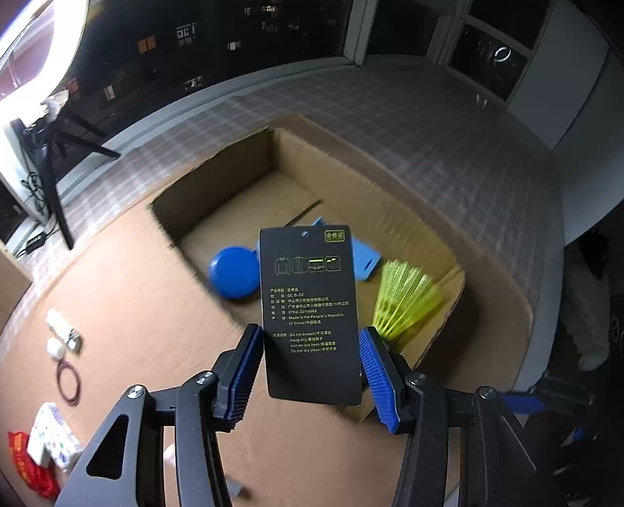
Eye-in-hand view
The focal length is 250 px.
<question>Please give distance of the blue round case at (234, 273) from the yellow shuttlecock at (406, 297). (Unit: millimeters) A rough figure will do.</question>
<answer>155</answer>
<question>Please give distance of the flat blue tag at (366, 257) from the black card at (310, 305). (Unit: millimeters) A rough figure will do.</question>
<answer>140</answer>
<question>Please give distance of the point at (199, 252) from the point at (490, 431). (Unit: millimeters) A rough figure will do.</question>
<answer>262</answer>
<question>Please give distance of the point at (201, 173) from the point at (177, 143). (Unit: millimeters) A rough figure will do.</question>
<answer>180</answer>
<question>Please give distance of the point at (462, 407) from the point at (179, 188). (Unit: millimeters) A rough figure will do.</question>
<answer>261</answer>
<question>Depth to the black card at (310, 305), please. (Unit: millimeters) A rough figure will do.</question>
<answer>115</answer>
